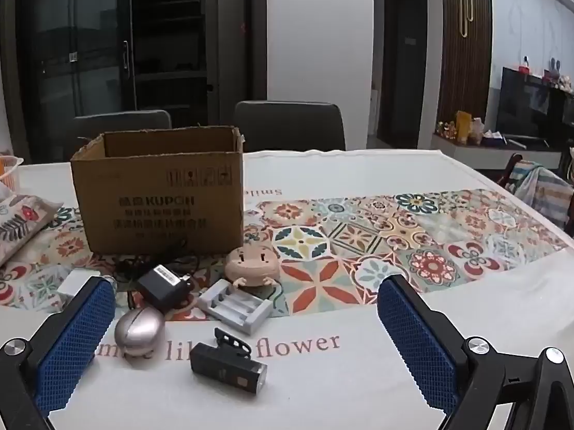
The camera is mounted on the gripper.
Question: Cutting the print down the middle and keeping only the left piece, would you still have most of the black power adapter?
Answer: Yes

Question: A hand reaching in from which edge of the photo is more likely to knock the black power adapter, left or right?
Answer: Left

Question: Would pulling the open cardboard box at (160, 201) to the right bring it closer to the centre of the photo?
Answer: Yes

